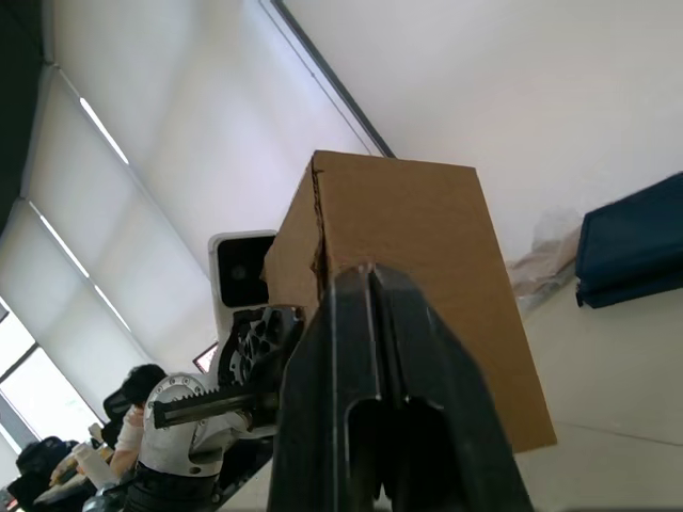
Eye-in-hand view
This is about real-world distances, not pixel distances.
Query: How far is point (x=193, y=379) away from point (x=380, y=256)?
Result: 9.0 inches
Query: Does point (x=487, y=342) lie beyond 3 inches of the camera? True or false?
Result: True
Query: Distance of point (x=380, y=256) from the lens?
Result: 4.9 inches
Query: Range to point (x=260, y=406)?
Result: 7.8 inches
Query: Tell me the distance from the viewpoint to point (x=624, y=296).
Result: 19.1 inches
